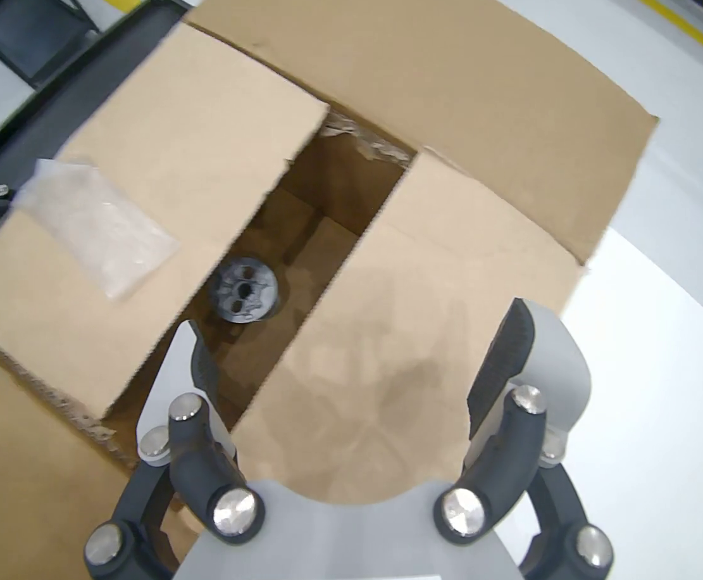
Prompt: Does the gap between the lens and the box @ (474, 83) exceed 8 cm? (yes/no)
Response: yes

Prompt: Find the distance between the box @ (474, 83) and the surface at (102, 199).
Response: 25.5 cm

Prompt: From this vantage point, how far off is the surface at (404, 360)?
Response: 17.2 cm

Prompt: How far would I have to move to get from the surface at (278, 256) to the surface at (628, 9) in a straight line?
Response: 205.9 cm

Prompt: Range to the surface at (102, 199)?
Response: 19.3 cm

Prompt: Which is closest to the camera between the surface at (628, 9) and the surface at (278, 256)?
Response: the surface at (278, 256)

